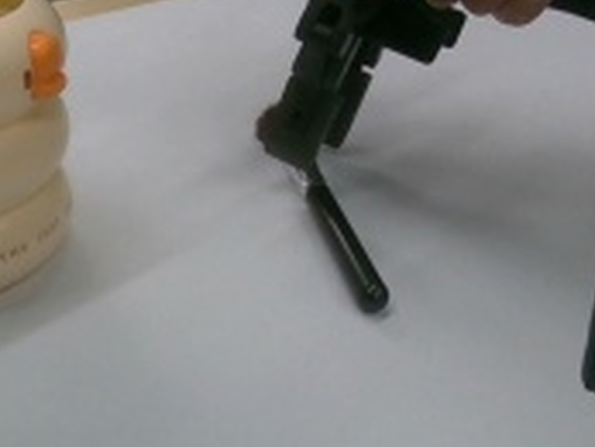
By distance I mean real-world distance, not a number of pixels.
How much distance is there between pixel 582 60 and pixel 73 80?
0.333 meters

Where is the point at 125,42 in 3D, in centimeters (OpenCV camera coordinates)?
(-11.5, -12.1, 48.7)

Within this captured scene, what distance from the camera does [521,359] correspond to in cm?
27.4

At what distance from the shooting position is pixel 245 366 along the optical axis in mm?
250

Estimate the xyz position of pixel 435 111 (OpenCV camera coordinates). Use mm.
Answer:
(74, -63, 439)

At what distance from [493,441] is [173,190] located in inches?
6.63

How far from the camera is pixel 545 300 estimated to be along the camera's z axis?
1.000 ft

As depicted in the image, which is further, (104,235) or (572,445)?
(104,235)

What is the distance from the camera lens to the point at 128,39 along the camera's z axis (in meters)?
0.492

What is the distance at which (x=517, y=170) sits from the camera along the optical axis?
0.392 meters

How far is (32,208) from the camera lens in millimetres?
254

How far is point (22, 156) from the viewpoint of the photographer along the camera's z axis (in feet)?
0.777

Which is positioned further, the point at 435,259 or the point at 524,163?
the point at 524,163

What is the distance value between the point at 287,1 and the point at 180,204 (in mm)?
312

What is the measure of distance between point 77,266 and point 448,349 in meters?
0.138

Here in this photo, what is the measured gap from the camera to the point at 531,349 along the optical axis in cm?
27.9

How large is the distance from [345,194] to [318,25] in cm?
8.9

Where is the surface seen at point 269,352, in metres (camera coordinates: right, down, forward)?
(-0.010, 0.044, 0.257)

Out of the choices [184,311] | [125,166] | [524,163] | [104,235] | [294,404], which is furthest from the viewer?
[524,163]

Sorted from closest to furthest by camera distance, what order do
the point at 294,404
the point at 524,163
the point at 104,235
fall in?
the point at 294,404 < the point at 104,235 < the point at 524,163

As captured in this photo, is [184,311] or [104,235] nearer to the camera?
[184,311]

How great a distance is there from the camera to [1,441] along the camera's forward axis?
0.208 meters
